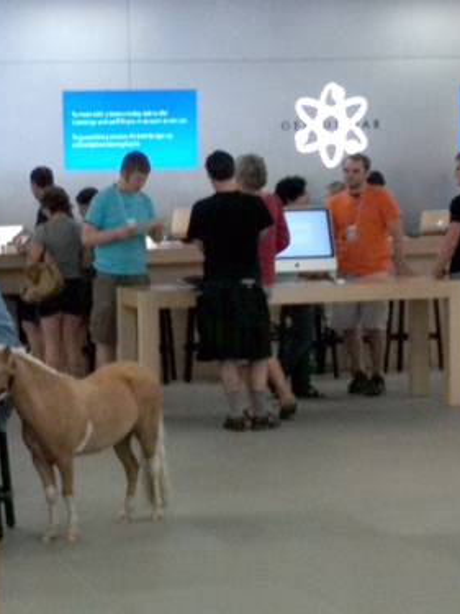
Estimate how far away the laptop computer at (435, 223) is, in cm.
1207.0
